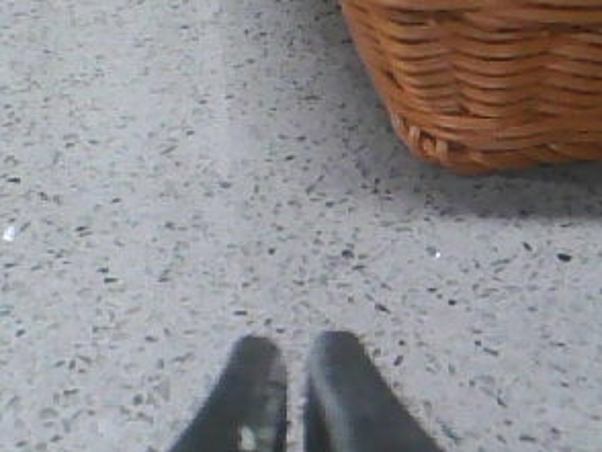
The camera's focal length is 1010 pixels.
Question: Tell me the distance from the camera to pixel 478,273. A rough figure will do. Answer in a sentence.
Answer: The depth at pixel 478,273 is 20cm.

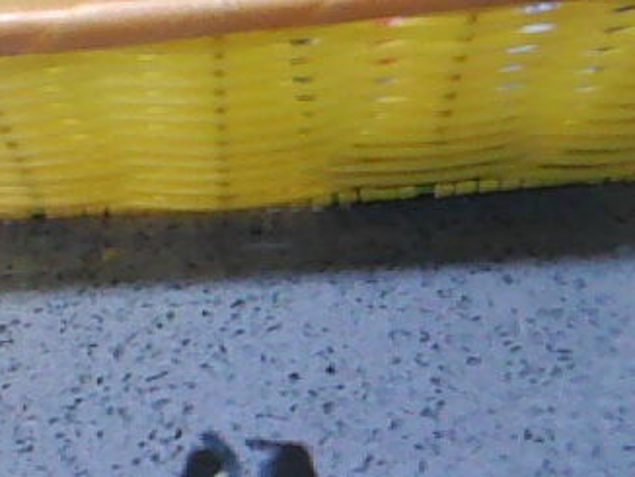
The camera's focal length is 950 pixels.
Question: Tell me the distance from the camera to pixel 491,180. A rough figure will do. Answer in a sentence.
Answer: The depth at pixel 491,180 is 22cm.

